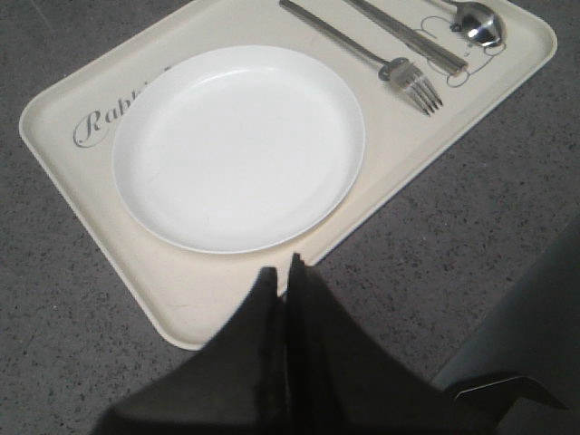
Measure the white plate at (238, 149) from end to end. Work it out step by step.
Real size ≈ 18.4 cm
Opposite edges: (113, 149), (363, 149)
Size in pixels = 363 − 113 = 250 px
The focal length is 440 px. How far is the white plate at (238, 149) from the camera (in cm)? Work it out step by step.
Depth = focal length × real size ÷ size in pixels = 440 × 18.4 ÷ 250 = 32.4 cm
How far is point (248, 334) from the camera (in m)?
0.083
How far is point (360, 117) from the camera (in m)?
0.327
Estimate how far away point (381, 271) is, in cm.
28.6
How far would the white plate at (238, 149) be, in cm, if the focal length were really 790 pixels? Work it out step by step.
Depth = focal length × real size ÷ size in pixels = 790 × 18.4 ÷ 250 = 58.1 cm
